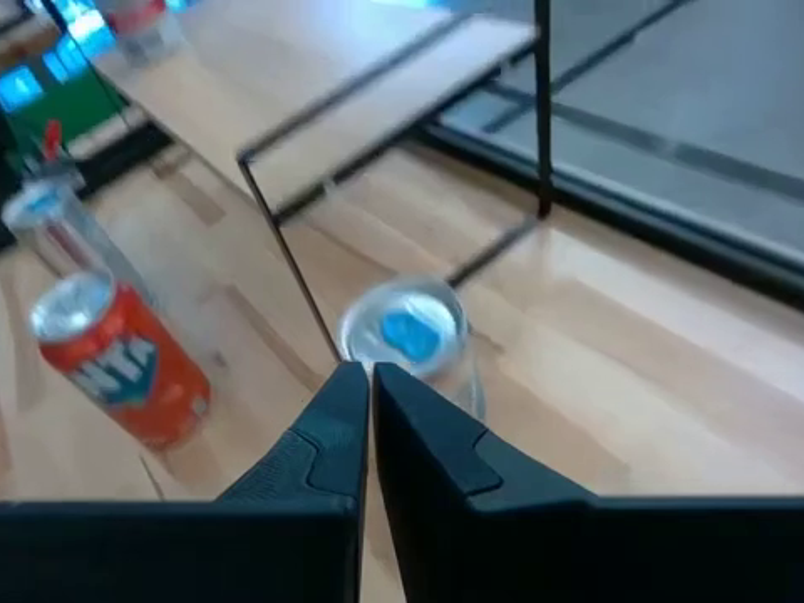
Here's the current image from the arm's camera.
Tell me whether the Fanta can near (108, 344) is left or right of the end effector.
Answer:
Left
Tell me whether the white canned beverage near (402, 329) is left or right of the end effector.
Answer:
Right
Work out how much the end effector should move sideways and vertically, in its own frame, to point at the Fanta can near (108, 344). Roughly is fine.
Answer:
14 centimetres left / 8 centimetres down
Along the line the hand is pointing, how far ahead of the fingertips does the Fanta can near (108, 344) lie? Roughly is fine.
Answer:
18 centimetres
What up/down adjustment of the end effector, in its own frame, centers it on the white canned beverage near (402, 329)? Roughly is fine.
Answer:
3 centimetres down
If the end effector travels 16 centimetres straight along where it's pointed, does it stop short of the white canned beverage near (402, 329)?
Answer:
No
